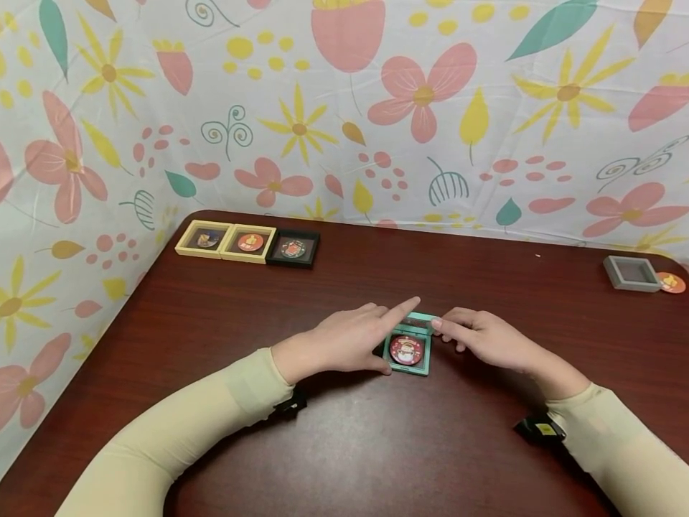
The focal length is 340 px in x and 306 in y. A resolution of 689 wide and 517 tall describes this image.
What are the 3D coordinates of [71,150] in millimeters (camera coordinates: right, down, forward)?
(-324, -142, 402)

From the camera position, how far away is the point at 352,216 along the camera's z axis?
70.6cm

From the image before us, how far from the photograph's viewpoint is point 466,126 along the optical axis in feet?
1.633

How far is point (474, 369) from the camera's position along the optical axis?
1.687ft

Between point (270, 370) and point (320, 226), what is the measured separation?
1.346 ft

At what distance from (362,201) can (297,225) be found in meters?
0.162

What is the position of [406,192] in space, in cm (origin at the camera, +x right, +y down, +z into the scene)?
(11.3, -13.4, 62.8)

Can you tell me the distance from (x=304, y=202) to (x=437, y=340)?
0.383 metres

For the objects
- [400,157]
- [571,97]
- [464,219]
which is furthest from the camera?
[464,219]

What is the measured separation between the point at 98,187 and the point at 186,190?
0.878 feet

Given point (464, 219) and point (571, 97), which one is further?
point (464, 219)

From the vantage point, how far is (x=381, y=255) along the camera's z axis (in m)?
0.688

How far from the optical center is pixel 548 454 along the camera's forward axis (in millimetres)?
437

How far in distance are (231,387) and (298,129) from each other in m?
0.421

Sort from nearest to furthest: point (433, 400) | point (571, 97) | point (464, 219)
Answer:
1. point (571, 97)
2. point (433, 400)
3. point (464, 219)

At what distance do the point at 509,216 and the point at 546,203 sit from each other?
63 millimetres

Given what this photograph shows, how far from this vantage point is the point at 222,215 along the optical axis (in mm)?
737

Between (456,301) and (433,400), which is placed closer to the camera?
(433,400)

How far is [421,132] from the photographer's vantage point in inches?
20.29

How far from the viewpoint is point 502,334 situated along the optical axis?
445 millimetres

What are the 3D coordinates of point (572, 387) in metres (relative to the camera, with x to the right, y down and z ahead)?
(0.270, 0.170, 0.404)

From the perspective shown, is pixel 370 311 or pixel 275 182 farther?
pixel 275 182

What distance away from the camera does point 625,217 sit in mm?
594
